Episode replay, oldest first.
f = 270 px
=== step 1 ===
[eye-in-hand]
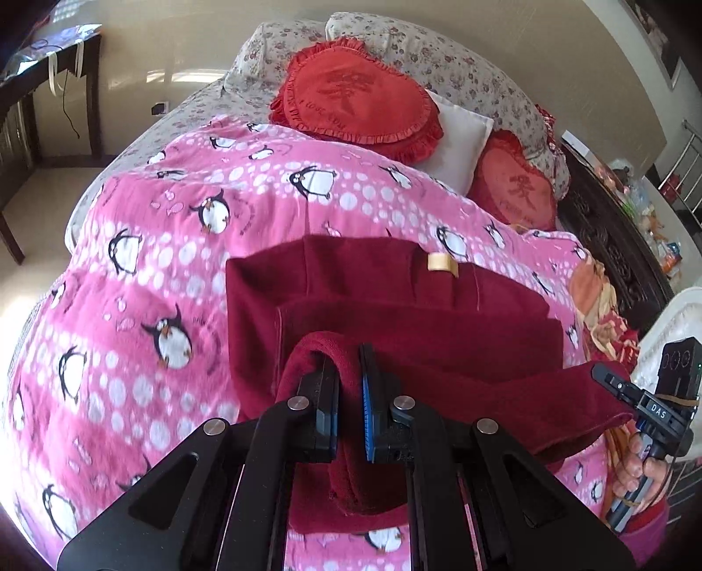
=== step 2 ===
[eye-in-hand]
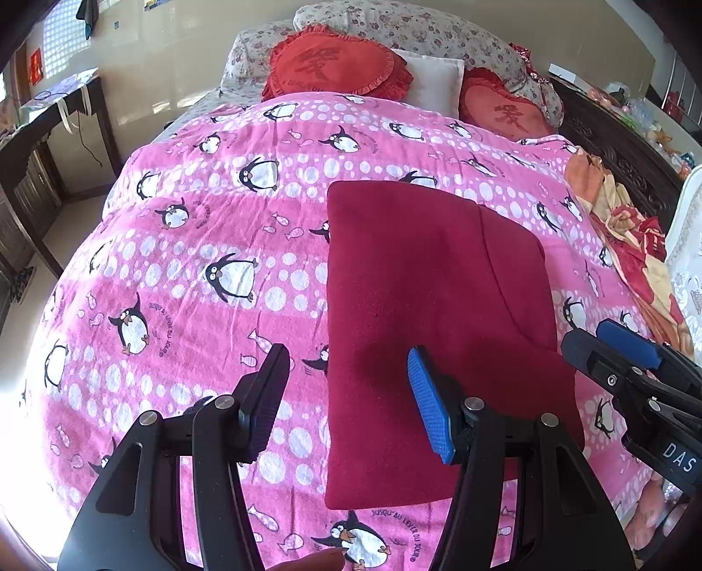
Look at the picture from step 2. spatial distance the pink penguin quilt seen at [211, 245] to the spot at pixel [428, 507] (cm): 30.0
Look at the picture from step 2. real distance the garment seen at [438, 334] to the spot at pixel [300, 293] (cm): 12.5
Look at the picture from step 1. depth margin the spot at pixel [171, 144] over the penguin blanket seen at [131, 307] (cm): 15.1
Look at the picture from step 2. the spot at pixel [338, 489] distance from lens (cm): 12.7
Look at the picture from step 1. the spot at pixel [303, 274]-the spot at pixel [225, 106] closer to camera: spot at pixel [303, 274]
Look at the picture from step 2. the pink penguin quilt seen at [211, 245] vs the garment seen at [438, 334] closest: garment
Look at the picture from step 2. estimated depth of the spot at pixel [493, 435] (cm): 6.0
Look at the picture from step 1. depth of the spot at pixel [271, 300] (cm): 20.6
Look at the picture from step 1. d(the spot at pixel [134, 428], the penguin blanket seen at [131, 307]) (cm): 10.5
